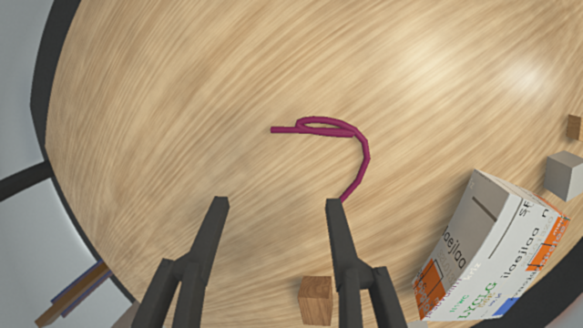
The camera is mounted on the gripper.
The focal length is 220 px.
Relative to the box at (487, 251), how far back does the block at (316, 300) sit? 87 millimetres.
What depth would a depth sensor at the camera report for pixel (406, 139)? 177 millimetres.
What's the depth to pixel (151, 137)? 243 millimetres.
Depth to pixel (64, 145), please. 337 millimetres.
Let me check the distance from the block at (316, 300) to the box at (487, 251). 186 millimetres.
At what distance from the camera does pixel (500, 54) appear? 123 millimetres.
Estimate the camera's range to pixel (447, 141). 167 millimetres.
